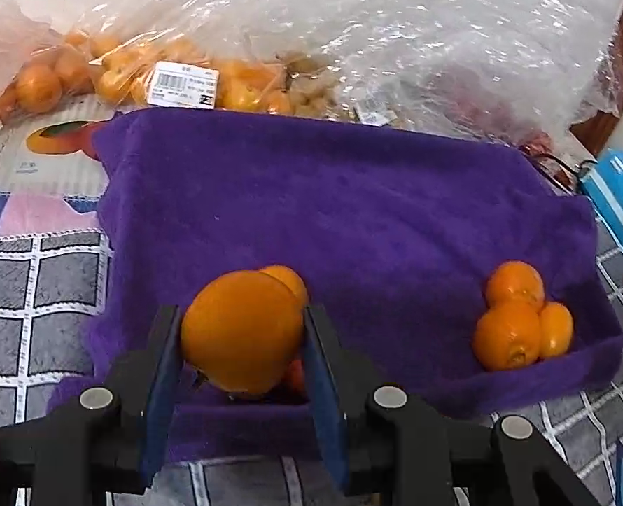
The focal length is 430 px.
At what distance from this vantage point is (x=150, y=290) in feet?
0.641

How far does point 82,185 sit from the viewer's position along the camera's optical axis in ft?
0.817

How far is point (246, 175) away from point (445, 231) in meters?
0.150

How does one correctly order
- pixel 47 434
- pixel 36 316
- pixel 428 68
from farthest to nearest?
pixel 428 68 → pixel 36 316 → pixel 47 434

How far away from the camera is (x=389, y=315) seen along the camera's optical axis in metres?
0.250

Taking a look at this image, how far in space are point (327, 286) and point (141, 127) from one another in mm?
152

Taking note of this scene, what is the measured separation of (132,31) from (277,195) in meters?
0.182

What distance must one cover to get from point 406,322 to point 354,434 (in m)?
0.182

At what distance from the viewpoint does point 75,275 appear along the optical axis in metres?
0.203

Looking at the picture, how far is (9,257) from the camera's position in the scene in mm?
200

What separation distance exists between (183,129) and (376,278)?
156 millimetres

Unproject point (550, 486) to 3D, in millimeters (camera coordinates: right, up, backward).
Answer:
(42, -40, -58)

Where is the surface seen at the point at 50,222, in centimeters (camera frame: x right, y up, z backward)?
(-15.5, 1.6, -22.3)

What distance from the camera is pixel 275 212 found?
27.6 cm

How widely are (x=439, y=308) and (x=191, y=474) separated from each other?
0.570 feet

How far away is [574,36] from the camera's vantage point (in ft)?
0.824

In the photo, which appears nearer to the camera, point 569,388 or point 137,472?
point 137,472

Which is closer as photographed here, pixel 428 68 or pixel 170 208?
pixel 170 208

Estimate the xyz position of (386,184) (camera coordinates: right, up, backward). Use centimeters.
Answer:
(5.8, 5.1, -32.5)

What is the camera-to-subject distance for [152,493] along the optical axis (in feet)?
0.507

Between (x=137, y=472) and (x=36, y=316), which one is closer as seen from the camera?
(x=137, y=472)

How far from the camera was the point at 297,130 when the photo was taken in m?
0.297

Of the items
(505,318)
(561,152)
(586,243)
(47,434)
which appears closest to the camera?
(47,434)
